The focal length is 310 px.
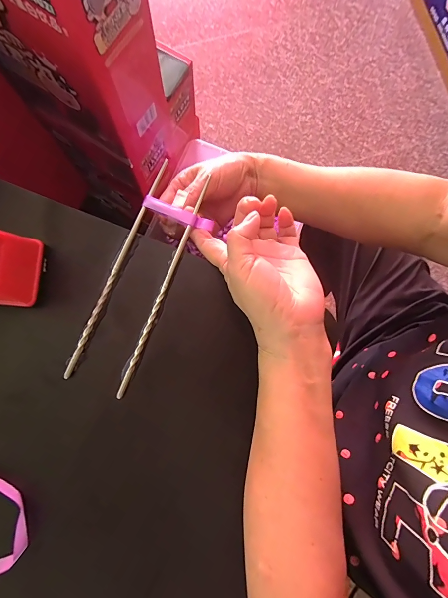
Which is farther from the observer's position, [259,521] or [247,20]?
[247,20]

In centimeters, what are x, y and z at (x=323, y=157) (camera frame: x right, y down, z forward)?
(37.8, -53.6, 117.9)

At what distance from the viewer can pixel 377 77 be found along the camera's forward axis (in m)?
1.24

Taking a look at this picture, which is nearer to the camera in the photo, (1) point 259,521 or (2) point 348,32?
(1) point 259,521

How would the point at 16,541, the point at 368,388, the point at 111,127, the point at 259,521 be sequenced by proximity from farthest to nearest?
the point at 111,127 > the point at 368,388 > the point at 16,541 > the point at 259,521

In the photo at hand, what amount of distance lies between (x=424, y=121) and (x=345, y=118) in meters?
0.33

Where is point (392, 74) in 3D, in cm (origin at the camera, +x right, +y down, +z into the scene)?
(68.1, -90.5, 125.7)

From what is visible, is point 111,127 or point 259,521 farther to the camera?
point 111,127

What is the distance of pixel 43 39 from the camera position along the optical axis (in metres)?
0.32

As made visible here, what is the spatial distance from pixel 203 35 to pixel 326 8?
0.53 meters

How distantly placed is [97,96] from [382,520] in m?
0.50

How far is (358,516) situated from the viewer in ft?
0.88

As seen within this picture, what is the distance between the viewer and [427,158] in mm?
1204

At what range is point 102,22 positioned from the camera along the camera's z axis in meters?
0.30

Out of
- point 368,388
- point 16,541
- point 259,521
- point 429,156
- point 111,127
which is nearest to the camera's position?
point 259,521

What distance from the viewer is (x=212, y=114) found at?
1.19m

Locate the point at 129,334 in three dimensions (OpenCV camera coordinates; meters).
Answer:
(-0.085, 0.032, 0.281)

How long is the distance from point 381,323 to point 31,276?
478 mm

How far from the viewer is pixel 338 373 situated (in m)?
0.47

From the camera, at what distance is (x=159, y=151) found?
56.1 centimetres

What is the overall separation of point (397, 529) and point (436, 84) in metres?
1.65

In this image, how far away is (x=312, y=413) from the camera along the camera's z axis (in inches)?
9.30

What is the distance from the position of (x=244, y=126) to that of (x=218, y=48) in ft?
1.21
